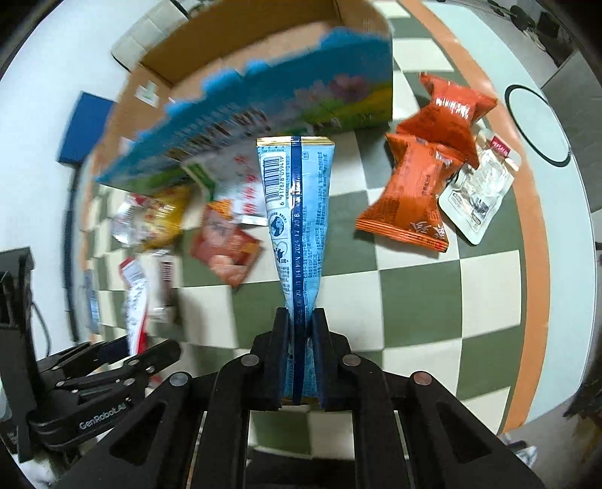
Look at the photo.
Query: is the camera less than 20 centimeters away from the spot at pixel (x=249, y=327)
Result: no
Query: Work out whether the spot at pixel (x=160, y=304) or the spot at pixel (x=264, y=354) is the more distant one.
Result: the spot at pixel (x=160, y=304)
Query: Of the spot at pixel (x=173, y=386) and the spot at pixel (x=304, y=380), which is a longer way from the camera?
Result: the spot at pixel (x=304, y=380)
Query: What is the Euclidean distance between the spot at pixel (x=160, y=304) and the spot at pixel (x=249, y=327)?
Result: 12.6 centimeters
Query: what is distance of the spot at pixel (x=318, y=314) to the camera
Result: 10.8 centimeters
Query: Give the 3D distance separating the spot at pixel (x=318, y=314) and the spot at pixel (x=304, y=380).
Result: 4.4 centimeters
Query: At what distance from the camera does the spot at pixel (x=375, y=189) appear?
Result: 20.2 centimeters
